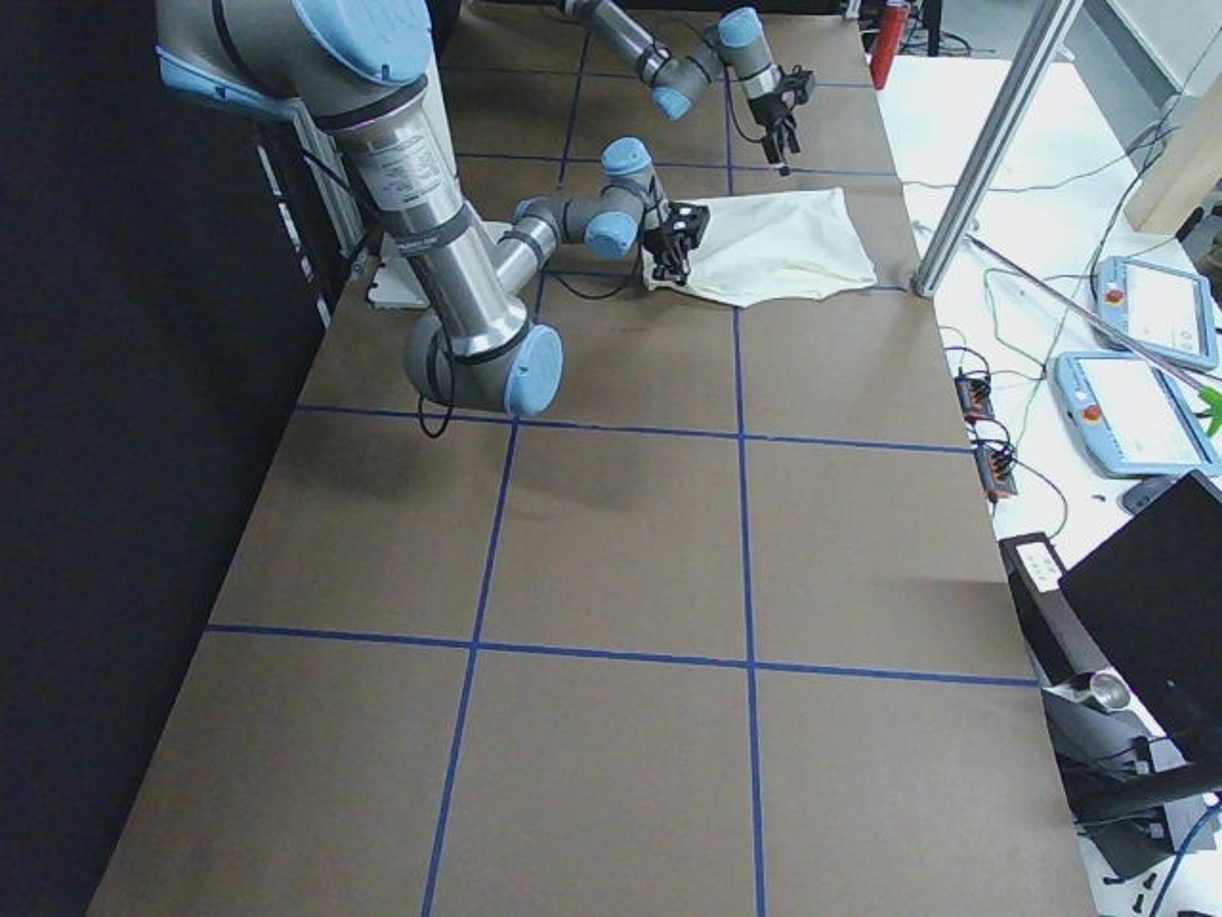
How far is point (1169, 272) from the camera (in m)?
1.61
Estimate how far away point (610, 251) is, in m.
1.15
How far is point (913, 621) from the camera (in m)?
1.04
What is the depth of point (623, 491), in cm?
116.6
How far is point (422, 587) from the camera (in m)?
1.07
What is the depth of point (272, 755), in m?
0.94
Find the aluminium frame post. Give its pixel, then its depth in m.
(984, 165), 1.194 m
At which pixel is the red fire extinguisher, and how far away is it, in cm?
(892, 33), 196.5 cm
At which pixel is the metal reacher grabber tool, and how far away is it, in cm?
(1209, 409), 132.9 cm
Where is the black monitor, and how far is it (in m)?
(1154, 589), 0.861 m
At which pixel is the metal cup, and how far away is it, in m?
(1112, 690), 1.062 m
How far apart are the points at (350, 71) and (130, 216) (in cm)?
46.4
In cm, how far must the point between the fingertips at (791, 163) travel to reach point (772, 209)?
10.1
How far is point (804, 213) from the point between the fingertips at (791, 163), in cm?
11.0
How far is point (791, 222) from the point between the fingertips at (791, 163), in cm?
13.5
